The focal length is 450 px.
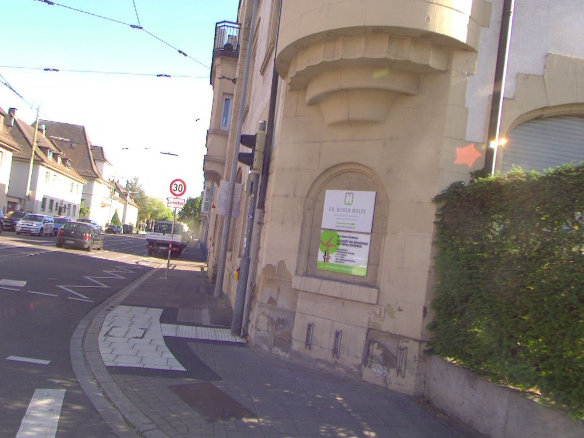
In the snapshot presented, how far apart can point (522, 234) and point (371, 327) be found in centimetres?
206

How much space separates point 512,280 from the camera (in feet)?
13.4

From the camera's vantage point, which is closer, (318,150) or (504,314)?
(504,314)

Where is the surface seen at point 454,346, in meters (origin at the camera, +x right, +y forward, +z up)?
(1.61, 4.71, -1.23)

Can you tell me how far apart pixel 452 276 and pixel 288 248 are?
2245 millimetres

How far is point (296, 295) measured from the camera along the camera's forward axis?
20.1 feet

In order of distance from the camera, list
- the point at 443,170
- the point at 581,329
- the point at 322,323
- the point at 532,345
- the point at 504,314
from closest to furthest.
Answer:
1. the point at 581,329
2. the point at 532,345
3. the point at 504,314
4. the point at 443,170
5. the point at 322,323

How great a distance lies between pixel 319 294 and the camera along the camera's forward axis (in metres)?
5.93

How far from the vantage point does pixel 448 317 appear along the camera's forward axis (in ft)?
16.0

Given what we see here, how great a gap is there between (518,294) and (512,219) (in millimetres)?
644

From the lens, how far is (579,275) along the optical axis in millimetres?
3607

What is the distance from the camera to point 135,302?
9.07m

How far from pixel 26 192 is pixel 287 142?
4481 cm

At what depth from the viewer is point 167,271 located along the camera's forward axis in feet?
59.0

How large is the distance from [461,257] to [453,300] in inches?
17.4

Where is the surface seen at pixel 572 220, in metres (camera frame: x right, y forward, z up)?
(2.11, 3.71, -0.02)

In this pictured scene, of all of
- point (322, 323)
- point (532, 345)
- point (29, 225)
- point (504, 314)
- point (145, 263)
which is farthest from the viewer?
point (29, 225)

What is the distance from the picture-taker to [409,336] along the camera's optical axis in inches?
208

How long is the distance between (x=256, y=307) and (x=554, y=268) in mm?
3928

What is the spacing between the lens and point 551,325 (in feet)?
12.3

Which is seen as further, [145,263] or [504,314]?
[145,263]

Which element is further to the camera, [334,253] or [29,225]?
[29,225]

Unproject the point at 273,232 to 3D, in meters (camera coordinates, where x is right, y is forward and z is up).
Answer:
(-0.27, 6.45, -0.19)
